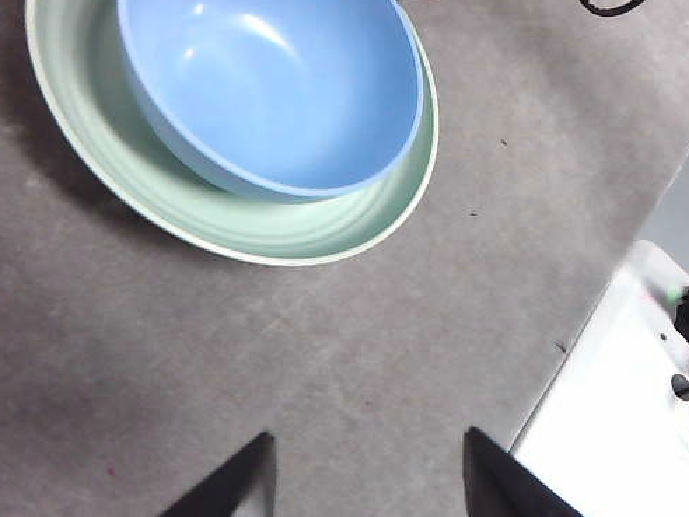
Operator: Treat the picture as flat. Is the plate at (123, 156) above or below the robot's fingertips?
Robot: The plate at (123, 156) appears above the robot's fingertips in the picture.
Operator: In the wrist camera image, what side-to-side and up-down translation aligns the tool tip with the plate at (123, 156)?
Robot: 0.124 metres to the left and 0.025 metres up to line up with the plate at (123, 156).
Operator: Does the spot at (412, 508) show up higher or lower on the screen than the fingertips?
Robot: The spot at (412, 508) is lower in the image.
